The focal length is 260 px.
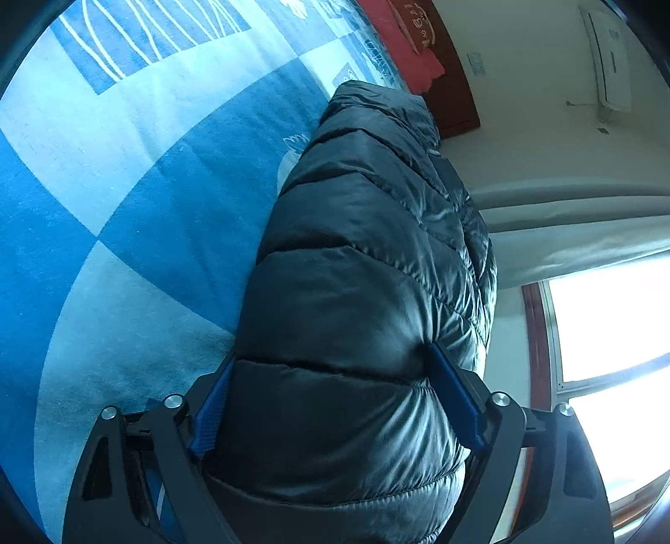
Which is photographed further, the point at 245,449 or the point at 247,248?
the point at 247,248

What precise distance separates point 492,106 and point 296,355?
76.05 inches

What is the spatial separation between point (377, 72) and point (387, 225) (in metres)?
0.55

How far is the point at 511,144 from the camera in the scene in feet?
3.57

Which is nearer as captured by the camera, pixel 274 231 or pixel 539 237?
pixel 274 231

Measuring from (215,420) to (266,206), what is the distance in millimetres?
105

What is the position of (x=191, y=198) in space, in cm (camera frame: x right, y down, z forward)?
(-6.0, -3.4, 9.0)

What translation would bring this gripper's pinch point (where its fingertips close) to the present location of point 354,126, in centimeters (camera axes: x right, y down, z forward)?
(1.2, -13.4, 1.4)

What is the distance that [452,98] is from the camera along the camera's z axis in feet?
3.87

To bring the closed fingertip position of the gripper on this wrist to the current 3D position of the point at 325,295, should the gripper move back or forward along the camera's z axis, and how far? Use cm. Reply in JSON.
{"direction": "back", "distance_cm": 3.8}

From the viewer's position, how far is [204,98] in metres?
0.09

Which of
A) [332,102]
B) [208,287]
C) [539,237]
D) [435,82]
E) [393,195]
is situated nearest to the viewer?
[208,287]

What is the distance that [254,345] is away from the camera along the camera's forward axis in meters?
0.09

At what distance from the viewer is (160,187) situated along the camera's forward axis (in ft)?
0.25

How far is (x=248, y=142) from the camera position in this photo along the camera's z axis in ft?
0.39

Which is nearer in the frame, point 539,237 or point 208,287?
point 208,287

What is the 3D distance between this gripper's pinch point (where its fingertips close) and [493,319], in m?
0.81

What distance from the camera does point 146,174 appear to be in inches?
2.80

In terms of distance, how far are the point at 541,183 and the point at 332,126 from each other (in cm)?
103.8

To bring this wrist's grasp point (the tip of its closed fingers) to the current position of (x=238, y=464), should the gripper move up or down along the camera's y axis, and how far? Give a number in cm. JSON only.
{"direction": "down", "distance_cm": 2.9}

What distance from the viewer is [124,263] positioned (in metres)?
0.07

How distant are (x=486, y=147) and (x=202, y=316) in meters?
1.64

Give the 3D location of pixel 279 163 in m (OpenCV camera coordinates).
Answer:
(-0.034, -0.070, 0.140)

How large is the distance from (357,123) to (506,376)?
2.662 ft

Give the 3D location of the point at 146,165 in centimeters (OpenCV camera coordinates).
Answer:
(-7.3, -4.4, 7.1)

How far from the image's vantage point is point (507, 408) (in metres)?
0.06

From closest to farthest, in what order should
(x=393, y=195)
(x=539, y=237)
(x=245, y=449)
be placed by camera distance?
(x=245, y=449) < (x=393, y=195) < (x=539, y=237)
